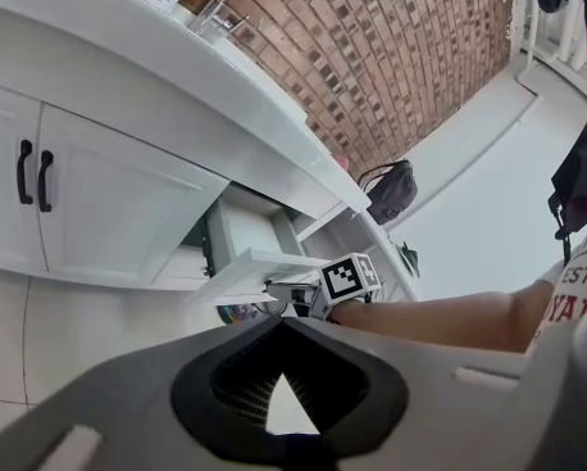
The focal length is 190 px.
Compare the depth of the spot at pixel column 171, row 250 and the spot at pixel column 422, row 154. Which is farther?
Looking at the spot at pixel column 171, row 250 and the spot at pixel column 422, row 154, the one further back is the spot at pixel column 422, row 154.
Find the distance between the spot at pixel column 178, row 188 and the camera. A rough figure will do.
The distance from the camera to the spot at pixel column 178, row 188 is 11 inches.
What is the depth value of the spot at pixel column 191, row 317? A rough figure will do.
From the lens, the spot at pixel column 191, row 317 is about 29 inches away.
